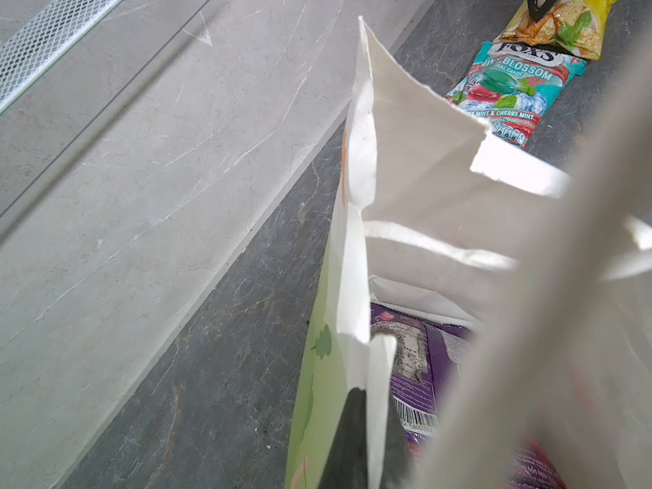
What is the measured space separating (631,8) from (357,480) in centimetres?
57.5

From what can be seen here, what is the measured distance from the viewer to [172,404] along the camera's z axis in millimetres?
454

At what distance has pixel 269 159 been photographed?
1.698ft

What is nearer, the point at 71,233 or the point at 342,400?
the point at 342,400

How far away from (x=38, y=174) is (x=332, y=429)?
0.41 metres

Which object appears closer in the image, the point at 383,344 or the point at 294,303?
the point at 383,344

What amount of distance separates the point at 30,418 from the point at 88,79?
385mm

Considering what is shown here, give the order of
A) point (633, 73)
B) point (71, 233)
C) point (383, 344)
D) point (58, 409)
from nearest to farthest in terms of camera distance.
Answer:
point (383, 344)
point (633, 73)
point (71, 233)
point (58, 409)

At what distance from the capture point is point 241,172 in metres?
0.50

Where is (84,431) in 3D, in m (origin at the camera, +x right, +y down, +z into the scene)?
(-0.320, 0.235, 0.510)

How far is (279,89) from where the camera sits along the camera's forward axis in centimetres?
48.3

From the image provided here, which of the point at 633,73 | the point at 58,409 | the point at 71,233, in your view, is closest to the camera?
the point at 633,73

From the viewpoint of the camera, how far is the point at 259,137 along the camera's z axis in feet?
1.62

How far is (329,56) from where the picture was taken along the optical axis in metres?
0.51

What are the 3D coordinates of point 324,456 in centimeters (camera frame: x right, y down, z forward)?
(0.0, 5.8, 10.0)

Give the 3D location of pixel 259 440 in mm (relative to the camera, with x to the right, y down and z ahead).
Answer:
(-66, 192, 372)

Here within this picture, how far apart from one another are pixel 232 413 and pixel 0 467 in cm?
29.5

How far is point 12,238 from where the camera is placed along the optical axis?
0.38m

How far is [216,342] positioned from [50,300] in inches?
7.19

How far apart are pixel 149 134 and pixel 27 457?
1.337 ft

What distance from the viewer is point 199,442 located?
1.344 ft

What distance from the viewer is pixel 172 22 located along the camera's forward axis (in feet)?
1.24

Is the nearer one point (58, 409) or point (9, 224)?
point (9, 224)
